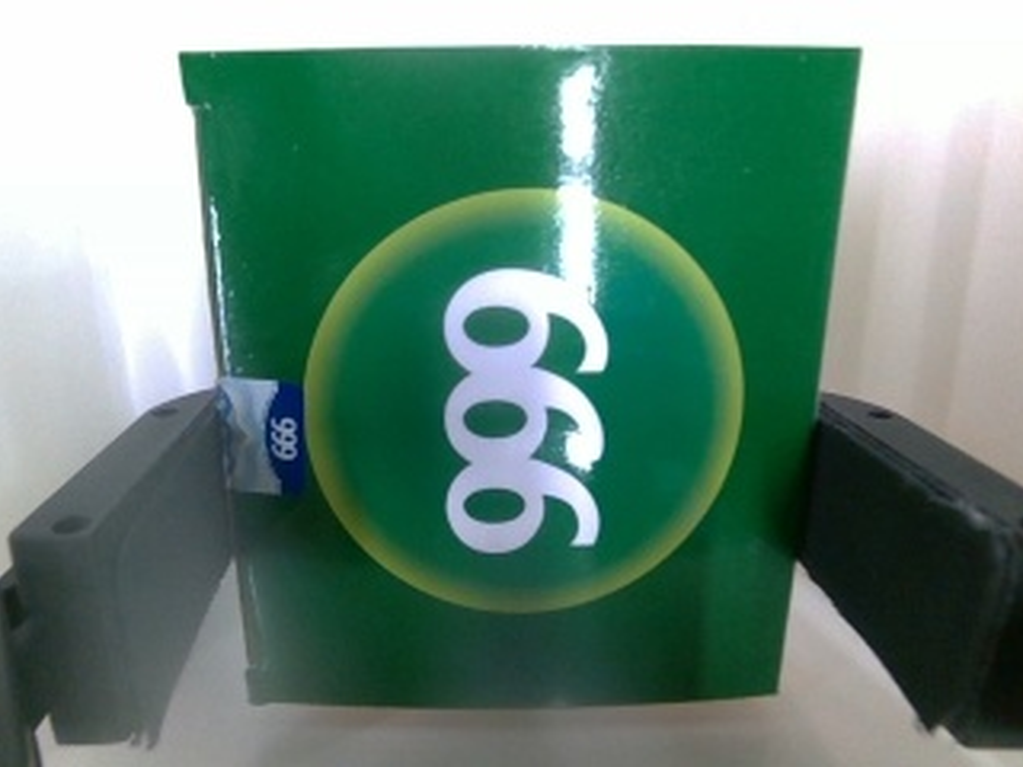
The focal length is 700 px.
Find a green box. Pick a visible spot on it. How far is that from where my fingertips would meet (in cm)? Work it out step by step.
Where the fingertips would meet: at (504, 423), depth: about 11.2 cm
Green box: at (522, 225), depth: about 7.4 cm
Ahead = object depth - fingertip depth = 7.4 - 11.2 = -3.8 cm
Right of the fingertips: about -0.1 cm
Down from the fingertips: about -2.3 cm
Distance = sqrt(ahead^2 + right^2 + down^2) = sqrt((-3.8)^2 + (-0.1)^2 + (-2.3)^2) = 4.4 cm
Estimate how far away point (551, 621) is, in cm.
8.4
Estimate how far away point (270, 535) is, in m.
0.08
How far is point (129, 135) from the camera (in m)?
0.15
